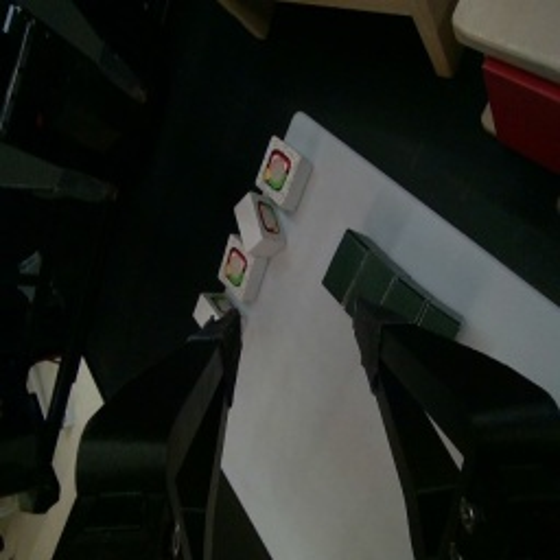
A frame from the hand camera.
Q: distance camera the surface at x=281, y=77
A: 346 millimetres.
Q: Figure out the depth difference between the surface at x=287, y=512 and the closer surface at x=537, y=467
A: 249 millimetres.
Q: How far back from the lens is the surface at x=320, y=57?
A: 320 millimetres.
